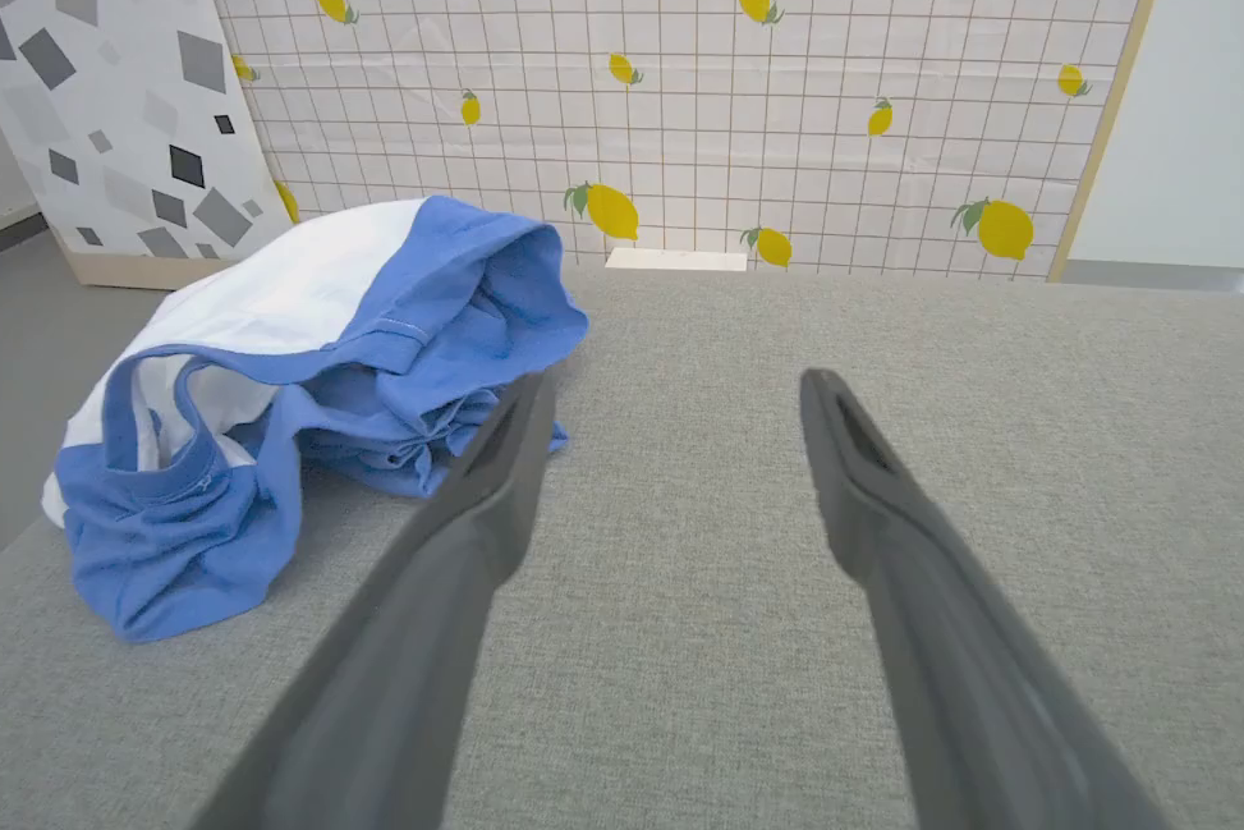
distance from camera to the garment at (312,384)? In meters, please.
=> Maybe 0.287 meters.
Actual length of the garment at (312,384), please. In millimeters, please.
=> About 258 millimeters.
